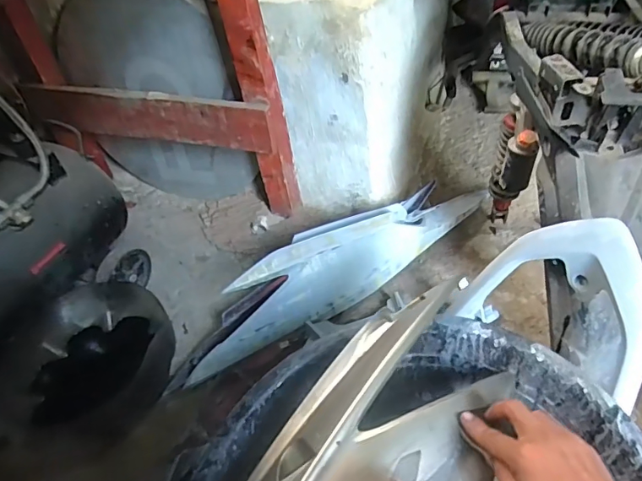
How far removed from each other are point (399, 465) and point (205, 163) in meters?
0.81

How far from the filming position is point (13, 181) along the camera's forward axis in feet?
2.83

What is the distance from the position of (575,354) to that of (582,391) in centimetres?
25.0

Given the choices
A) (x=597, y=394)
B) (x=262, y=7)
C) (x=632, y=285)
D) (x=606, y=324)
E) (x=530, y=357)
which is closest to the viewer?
(x=597, y=394)

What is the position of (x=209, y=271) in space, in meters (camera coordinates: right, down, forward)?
(-0.224, 0.064, 1.016)

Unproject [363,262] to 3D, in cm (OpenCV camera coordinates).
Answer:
(7.9, 4.1, 87.1)

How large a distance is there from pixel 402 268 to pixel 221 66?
1.654 feet

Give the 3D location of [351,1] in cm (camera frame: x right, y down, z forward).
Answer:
(5.0, -36.7, 74.5)

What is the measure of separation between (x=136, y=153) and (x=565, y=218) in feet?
2.97

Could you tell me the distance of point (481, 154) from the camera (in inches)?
46.10

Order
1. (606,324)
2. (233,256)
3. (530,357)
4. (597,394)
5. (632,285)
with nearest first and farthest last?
(597,394) → (530,357) → (632,285) → (606,324) → (233,256)

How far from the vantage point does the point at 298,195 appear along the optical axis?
1030 millimetres

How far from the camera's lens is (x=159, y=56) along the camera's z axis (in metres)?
0.94

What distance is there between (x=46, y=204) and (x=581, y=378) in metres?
0.80

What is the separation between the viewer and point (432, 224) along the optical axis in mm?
938

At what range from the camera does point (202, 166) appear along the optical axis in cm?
107.5

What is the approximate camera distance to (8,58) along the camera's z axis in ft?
3.25

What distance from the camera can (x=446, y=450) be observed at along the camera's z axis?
437 mm

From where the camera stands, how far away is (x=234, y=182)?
1.09m

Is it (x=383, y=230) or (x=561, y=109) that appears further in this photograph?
(x=383, y=230)

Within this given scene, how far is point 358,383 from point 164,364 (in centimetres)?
42.7

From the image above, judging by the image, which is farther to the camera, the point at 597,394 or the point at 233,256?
the point at 233,256
